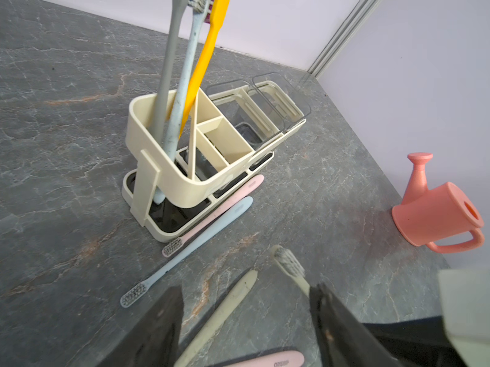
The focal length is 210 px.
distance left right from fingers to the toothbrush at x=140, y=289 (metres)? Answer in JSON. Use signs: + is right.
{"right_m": -0.089}

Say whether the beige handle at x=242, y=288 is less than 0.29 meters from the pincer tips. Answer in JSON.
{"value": true}

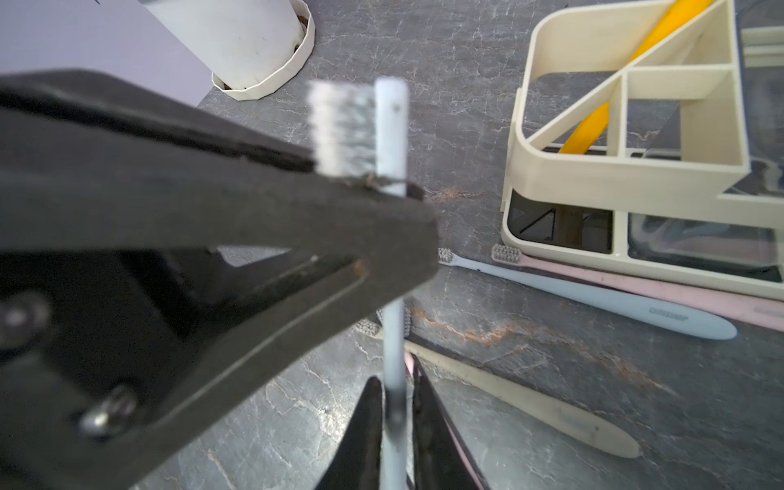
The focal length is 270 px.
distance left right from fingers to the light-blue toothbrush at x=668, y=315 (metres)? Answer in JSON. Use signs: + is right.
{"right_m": 0.163}

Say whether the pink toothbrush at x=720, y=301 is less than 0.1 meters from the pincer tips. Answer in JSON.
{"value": false}

